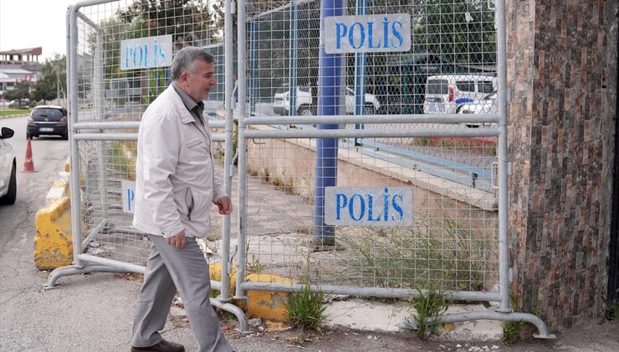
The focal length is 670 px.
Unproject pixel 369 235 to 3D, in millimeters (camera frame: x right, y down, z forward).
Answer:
(477, 477, 5309)

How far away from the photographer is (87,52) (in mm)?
6520

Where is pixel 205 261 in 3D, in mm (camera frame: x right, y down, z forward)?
(-643, 524, 4109)

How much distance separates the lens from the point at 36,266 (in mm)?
6727

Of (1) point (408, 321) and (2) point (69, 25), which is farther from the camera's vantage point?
(2) point (69, 25)

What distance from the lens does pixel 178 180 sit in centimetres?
396

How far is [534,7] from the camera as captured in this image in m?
4.41

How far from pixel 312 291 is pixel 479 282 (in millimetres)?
1244

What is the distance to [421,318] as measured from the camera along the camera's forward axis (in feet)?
15.3

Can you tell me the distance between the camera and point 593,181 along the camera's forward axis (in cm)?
482

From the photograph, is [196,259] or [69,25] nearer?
[196,259]

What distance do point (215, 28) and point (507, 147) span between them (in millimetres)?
2622

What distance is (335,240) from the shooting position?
553cm

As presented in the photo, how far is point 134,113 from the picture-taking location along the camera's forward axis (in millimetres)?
6715

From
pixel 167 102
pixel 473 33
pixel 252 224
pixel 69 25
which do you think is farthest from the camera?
pixel 252 224

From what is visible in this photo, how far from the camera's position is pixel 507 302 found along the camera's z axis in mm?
4598

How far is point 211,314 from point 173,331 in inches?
42.3

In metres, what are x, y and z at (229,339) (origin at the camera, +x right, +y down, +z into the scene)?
(-0.57, 1.16, 4.73)

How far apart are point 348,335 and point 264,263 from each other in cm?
138

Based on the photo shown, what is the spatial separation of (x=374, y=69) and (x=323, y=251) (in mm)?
1603

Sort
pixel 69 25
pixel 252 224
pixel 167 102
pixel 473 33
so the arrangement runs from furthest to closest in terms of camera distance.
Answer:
pixel 252 224 → pixel 69 25 → pixel 473 33 → pixel 167 102

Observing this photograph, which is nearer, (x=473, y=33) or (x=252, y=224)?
(x=473, y=33)

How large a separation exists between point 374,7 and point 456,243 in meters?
2.01
